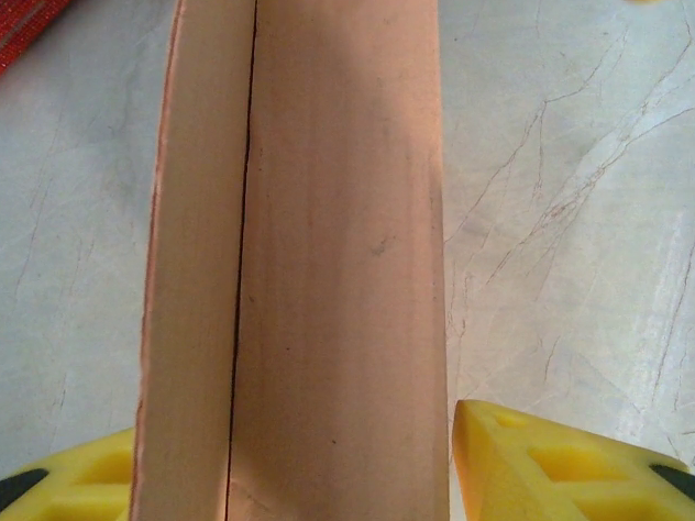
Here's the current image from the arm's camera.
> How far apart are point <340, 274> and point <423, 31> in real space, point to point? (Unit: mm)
Straight line: 53 millimeters.
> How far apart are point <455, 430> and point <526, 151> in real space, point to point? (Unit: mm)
Straight line: 136 millimeters.
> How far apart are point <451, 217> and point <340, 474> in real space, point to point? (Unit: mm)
Straight line: 133 millimeters.
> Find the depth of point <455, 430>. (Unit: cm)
9.2 centimeters, roughly.
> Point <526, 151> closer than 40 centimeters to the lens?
yep
